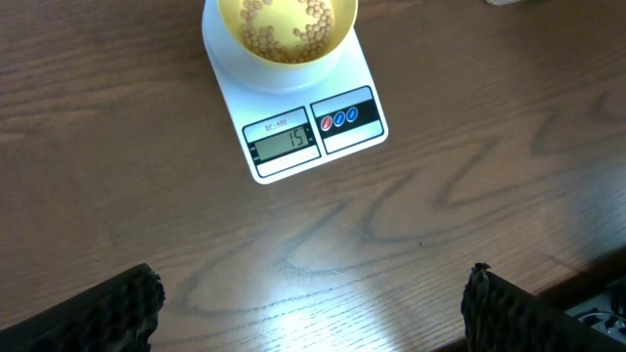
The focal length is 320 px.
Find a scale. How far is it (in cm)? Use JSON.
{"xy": [307, 116], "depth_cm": 32.7}
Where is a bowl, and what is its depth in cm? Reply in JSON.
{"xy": [284, 15], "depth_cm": 30.4}
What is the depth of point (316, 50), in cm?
30.7
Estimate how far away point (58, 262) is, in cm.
31.3
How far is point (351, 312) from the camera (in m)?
0.346
